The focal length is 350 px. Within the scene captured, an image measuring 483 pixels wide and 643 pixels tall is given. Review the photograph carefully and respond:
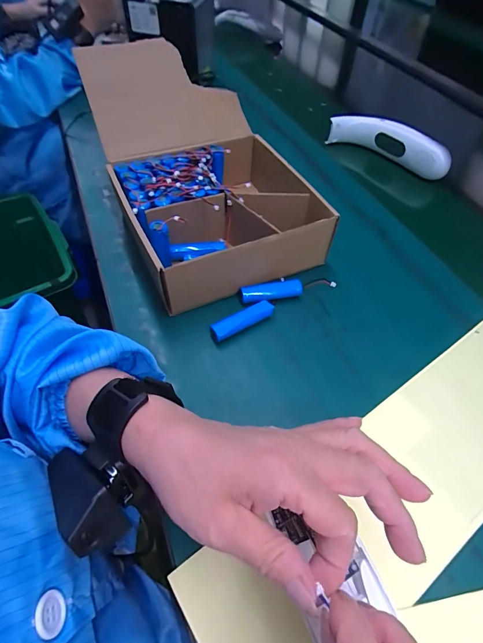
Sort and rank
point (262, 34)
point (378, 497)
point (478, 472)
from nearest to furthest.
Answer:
point (378, 497) < point (478, 472) < point (262, 34)

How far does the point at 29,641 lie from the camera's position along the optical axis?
166mm

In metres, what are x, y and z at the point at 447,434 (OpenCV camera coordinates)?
(0.182, 0.100, 0.311)

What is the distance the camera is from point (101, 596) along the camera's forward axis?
8.91 inches

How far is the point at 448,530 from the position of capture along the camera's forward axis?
26.5cm

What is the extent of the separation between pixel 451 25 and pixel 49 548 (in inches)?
68.53

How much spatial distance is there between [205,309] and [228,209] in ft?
0.401

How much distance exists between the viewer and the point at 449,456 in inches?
11.82

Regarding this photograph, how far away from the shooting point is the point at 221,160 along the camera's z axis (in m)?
0.466

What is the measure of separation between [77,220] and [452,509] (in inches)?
41.55

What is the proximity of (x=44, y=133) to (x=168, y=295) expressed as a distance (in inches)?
27.88

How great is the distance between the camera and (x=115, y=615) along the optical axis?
0.769 ft

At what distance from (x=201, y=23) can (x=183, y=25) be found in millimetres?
34

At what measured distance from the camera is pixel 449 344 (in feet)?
1.196

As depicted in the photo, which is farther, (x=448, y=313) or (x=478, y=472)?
(x=448, y=313)

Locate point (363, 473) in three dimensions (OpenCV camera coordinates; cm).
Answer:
(6.3, 7.9, 18.3)

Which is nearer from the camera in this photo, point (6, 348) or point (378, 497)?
point (378, 497)

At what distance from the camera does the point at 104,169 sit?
0.545 metres

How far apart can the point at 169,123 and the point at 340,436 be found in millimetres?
454

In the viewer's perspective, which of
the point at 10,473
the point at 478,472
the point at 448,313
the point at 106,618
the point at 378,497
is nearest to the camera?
the point at 378,497

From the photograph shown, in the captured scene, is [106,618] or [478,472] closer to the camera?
[106,618]

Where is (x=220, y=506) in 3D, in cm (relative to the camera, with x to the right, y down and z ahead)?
(-1.0, 8.7, 16.7)

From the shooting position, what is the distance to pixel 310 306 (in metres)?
0.388
